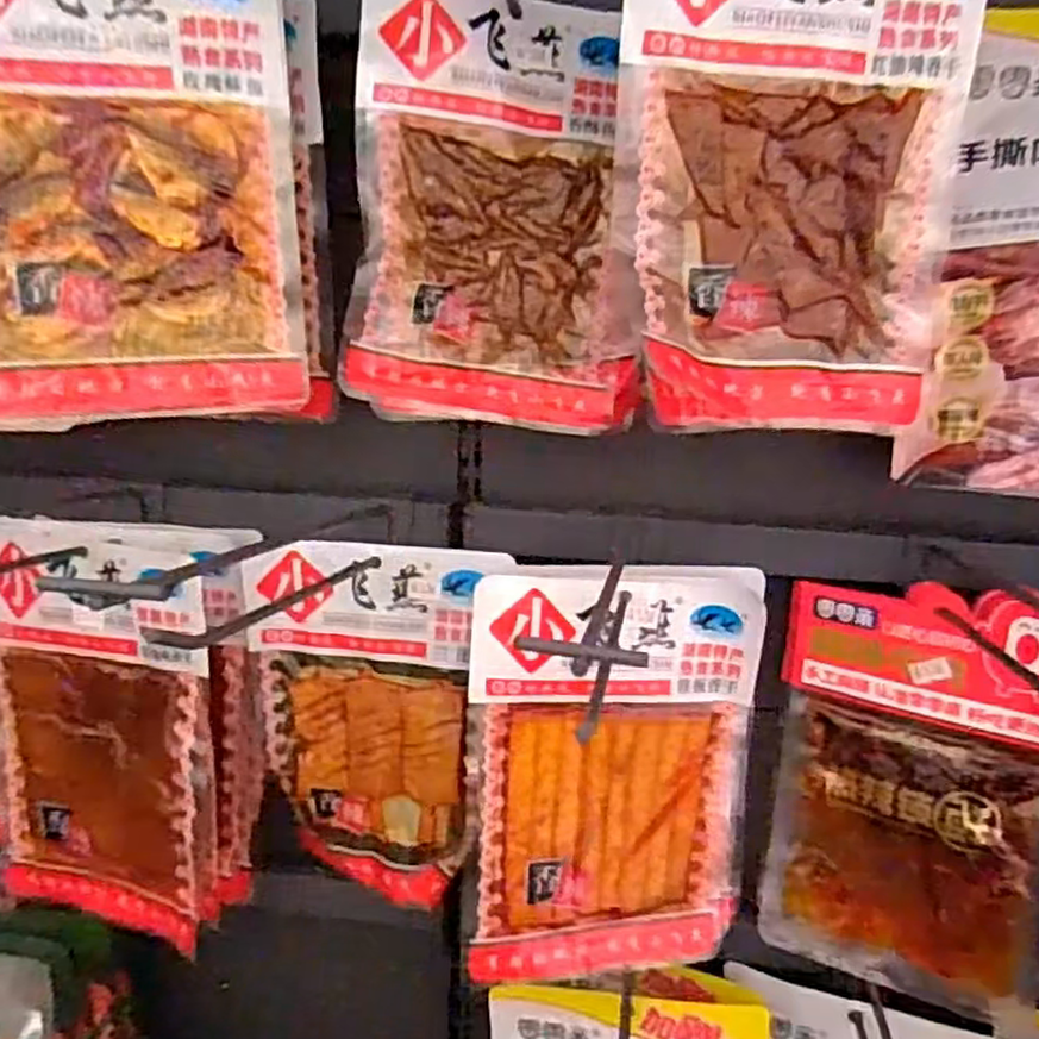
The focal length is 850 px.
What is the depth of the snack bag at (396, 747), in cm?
54.3
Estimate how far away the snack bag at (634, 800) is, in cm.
50.1
